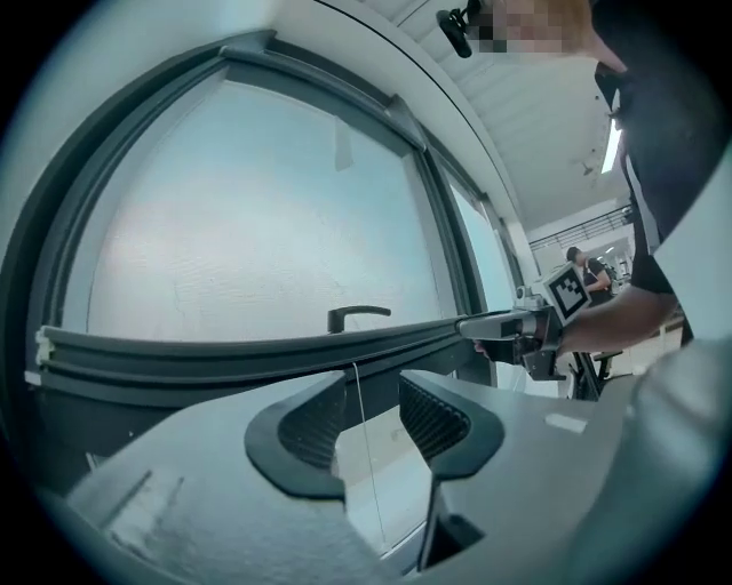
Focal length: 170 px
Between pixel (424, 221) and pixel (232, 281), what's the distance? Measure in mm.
576 mm.
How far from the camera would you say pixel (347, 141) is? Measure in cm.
44 cm.
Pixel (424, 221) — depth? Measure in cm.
57 cm.
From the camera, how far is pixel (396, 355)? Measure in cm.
25 cm.
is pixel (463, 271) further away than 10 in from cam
Yes.
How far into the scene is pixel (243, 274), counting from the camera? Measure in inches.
9 in.
